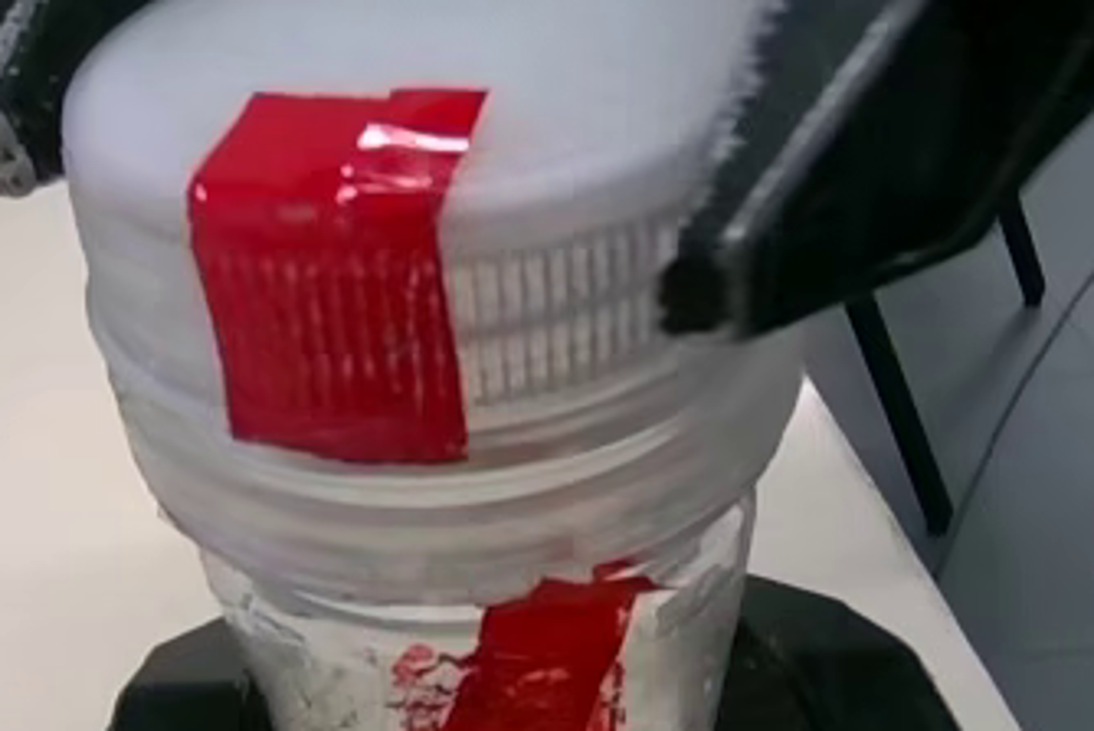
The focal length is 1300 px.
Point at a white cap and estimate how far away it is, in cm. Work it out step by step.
Location: (601, 27)
Edge pixels: (89, 286), (674, 238)
Size in the image = √((674 - 89)² + (286 - 238)²) = 587 px
Real size ≈ 2.7 cm
Distance = focal length · real size / size in the image = 1300 · 2.7 / 587 = 6.0 cm
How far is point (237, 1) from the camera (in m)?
0.07
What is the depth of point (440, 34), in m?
0.06
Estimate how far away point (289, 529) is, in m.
0.06
